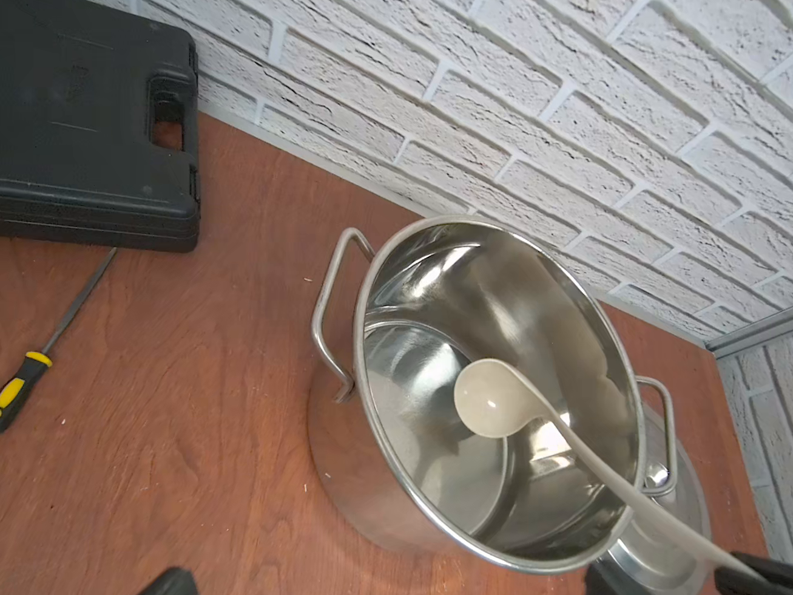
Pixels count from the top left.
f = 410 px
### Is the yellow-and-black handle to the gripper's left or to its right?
left

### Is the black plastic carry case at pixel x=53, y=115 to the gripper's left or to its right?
left

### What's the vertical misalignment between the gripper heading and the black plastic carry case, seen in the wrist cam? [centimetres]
up: 9 cm

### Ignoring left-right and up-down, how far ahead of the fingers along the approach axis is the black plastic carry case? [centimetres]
about 32 cm

